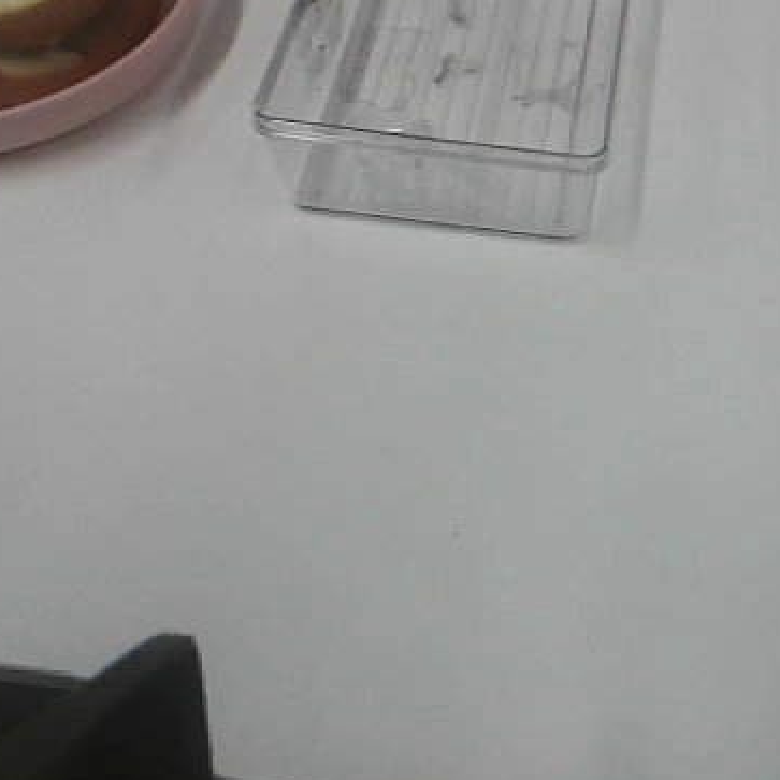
Query: Is the gripper going to be short of the bread slice at (1,1) even after moving 20 cm in the direction it points?
Result: Yes
Query: Distance and direction, both horizontal and vertical, from the gripper's aim to the bread slice at (1,1) in centimetres?
Result: left: 20 and up: 8
